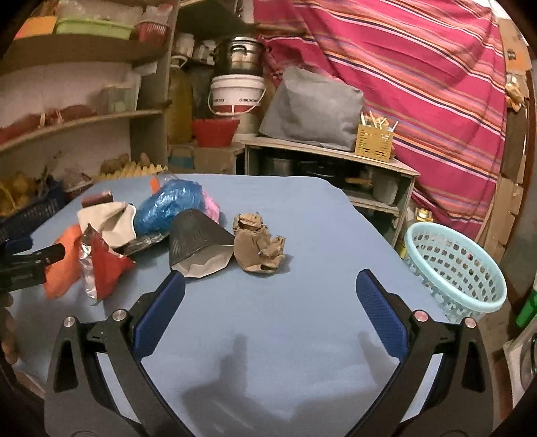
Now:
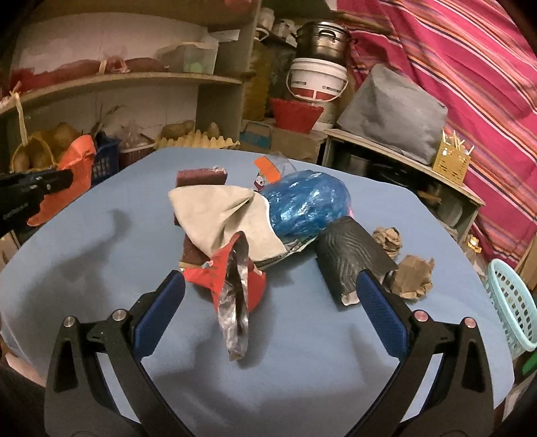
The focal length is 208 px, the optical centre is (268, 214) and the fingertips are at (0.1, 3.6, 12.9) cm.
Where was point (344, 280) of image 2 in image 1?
[176, 261]
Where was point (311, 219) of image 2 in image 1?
[166, 216]
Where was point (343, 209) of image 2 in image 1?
[189, 204]
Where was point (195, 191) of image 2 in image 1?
[91, 209]
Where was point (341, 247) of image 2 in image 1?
[177, 233]
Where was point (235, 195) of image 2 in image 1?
[114, 208]
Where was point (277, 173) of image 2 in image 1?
[159, 187]
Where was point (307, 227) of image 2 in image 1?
[163, 222]
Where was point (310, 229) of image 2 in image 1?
[165, 224]
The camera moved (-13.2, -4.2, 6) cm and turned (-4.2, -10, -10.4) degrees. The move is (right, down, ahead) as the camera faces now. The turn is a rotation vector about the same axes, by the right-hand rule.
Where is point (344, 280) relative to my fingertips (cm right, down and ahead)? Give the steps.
In image 1: (176, 261)
Lens distortion: too large to triangulate
Depth by eye ≈ 16.1 cm
Right of the camera ≈ 6.4 cm
Down from the camera ≈ 5.6 cm
From the fingertips = (right, down, depth) − fingertips = (6.4, 5.6, 16.1) − (0.1, 3.6, 12.9) = (6.3, 2.0, 3.2) cm
Between the fingers? no
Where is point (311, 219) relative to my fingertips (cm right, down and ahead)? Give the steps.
In image 1: (166, 216)
Lens distortion: too large to triangulate
Depth by eye ≈ 20.9 cm
Right of the camera ≈ 4.5 cm
Down from the camera ≈ 0.5 cm
From the fingertips = (right, down, depth) − fingertips = (4.5, 0.5, 20.9) − (0.1, 3.6, 12.9) = (4.4, -3.1, 8.0) cm
Between the fingers? no
